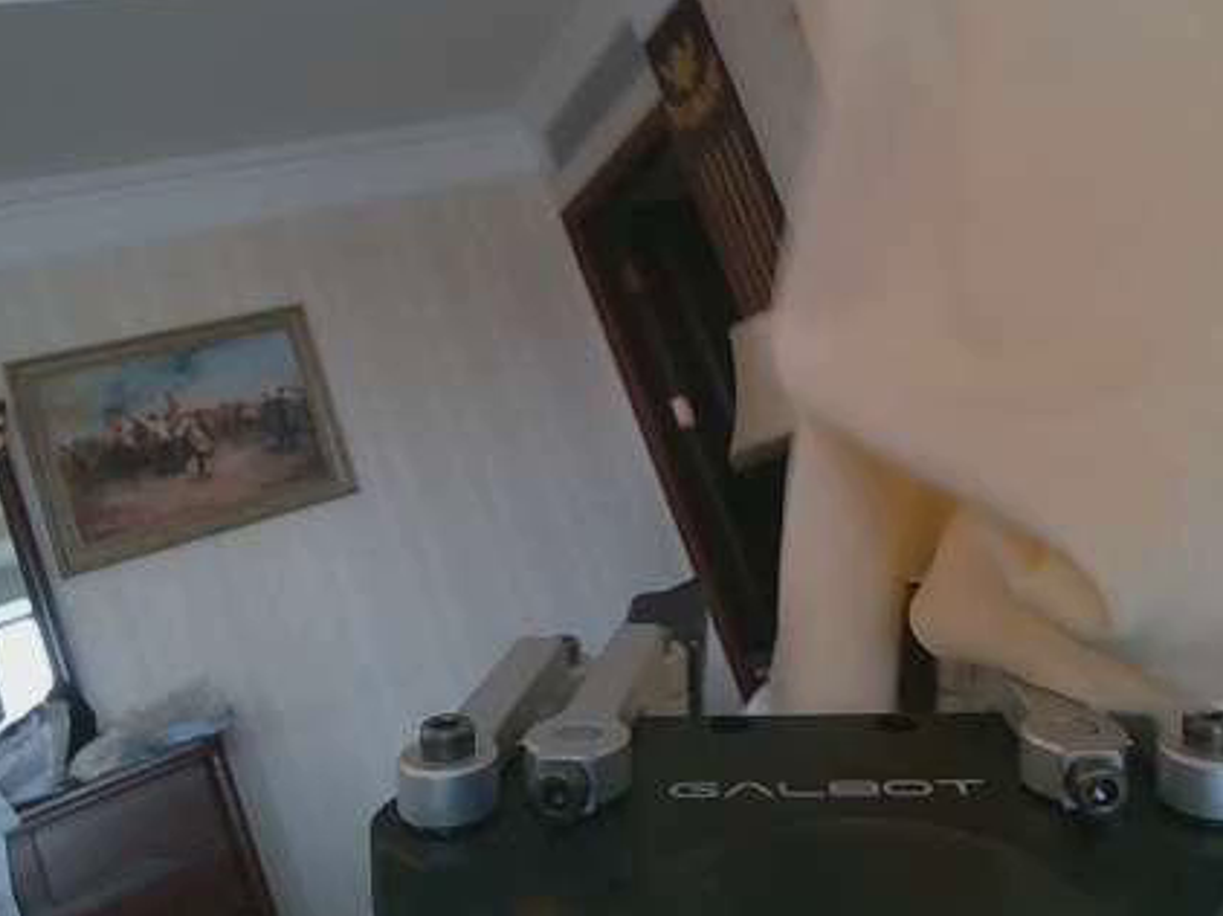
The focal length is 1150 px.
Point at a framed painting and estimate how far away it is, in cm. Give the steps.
Pixel: (181, 427)
Opposite edges: (148, 335), (207, 535)
Size in the image = √((207 - 148)² + (535 - 335)²) = 209 px
True size ≈ 61.3 cm
Depth = focal length × true size / size in the image = 1150 × 61.3 / 209 = 337.3 cm
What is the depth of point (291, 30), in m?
3.02
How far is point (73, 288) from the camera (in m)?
3.27
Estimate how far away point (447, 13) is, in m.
3.24
